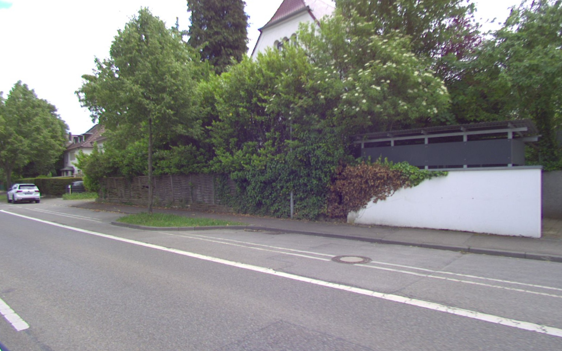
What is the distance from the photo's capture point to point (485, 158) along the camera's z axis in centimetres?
898

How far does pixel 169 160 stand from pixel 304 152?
9596 mm

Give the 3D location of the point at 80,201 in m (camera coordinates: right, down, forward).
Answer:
(-16.68, 2.09, 29.47)

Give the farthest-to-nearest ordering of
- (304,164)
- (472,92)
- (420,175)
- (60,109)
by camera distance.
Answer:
(60,109) > (472,92) > (304,164) > (420,175)

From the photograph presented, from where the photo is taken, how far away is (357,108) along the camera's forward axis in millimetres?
10377

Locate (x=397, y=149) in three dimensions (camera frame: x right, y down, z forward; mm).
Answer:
(3460, -744, 10524)

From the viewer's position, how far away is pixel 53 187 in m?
34.7

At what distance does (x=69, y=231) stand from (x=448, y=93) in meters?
12.4

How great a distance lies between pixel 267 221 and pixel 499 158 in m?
7.25

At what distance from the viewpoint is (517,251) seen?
7.00 meters

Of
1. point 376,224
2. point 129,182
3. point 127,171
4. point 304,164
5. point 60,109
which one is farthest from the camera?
point 60,109

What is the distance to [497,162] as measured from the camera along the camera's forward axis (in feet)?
28.9

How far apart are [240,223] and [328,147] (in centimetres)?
388

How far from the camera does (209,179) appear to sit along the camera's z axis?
53.9 ft

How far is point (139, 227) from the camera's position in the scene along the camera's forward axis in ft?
39.4

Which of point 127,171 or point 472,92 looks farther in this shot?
point 127,171

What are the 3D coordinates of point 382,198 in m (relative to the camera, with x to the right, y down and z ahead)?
(3.05, 0.68, 10.57)

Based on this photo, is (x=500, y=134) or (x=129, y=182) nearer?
(x=500, y=134)

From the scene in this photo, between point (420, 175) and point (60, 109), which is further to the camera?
point (60, 109)

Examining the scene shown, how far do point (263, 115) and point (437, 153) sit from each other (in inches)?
278

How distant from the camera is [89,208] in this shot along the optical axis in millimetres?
22347

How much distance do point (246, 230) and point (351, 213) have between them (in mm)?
3441

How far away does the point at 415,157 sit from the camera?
10.1 metres
